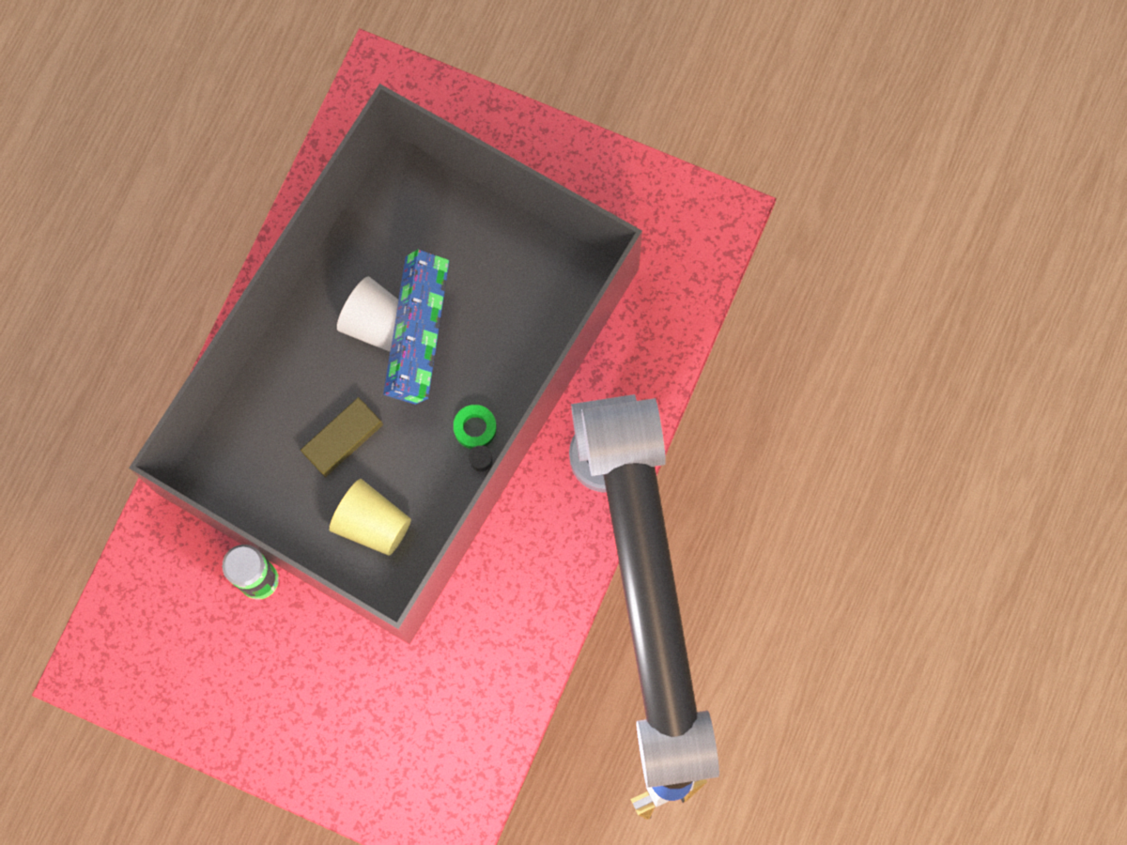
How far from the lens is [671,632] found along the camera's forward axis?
2.22m

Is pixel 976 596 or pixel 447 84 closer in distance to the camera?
pixel 447 84

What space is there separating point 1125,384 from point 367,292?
1383 millimetres

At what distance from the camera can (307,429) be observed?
2.74 meters

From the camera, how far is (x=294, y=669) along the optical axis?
8.770 feet

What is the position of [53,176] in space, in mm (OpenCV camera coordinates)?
(-875, -423, 3485)

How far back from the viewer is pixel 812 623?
10.834 ft

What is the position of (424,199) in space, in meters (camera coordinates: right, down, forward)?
(-0.193, -0.309, 2.813)

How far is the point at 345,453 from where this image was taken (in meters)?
2.71

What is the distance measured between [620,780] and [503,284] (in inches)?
35.81

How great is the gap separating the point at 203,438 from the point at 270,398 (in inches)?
4.11

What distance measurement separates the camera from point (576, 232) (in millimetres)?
2773

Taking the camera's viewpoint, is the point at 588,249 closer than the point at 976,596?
Yes

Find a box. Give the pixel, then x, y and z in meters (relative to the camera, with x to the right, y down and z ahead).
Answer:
[416,327], at (-0.192, -0.125, 2.659)

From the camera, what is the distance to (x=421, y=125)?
271.9 centimetres

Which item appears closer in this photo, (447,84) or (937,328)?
(447,84)

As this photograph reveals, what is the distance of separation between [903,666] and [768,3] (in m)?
1.17

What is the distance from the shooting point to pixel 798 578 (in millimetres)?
3319
